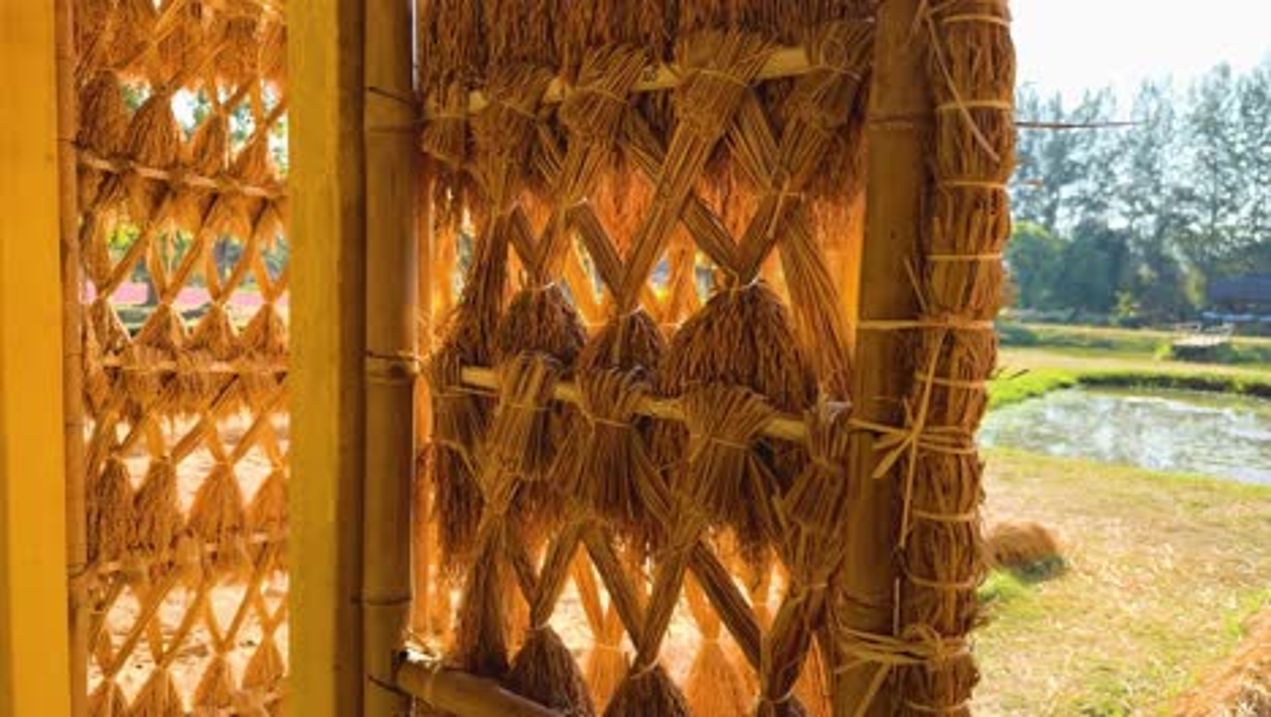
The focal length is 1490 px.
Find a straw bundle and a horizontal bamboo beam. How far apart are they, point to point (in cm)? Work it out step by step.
Straw bundle: pixel (501, 495), depth ≈ 230.7 cm
Horizontal bamboo beam: pixel (658, 80), depth ≈ 206.4 cm
Difference in the image plane ≈ 64.5 cm
Depth difference = 230.7 - 206.4 = 24.3 cm
Total distance = √(difference in the image plane² + depth difference²) = √(64.5² + 24.3²) = 68.9 cm
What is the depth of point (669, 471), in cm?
208.4
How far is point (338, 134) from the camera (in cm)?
242.4
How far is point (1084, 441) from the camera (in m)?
2.521
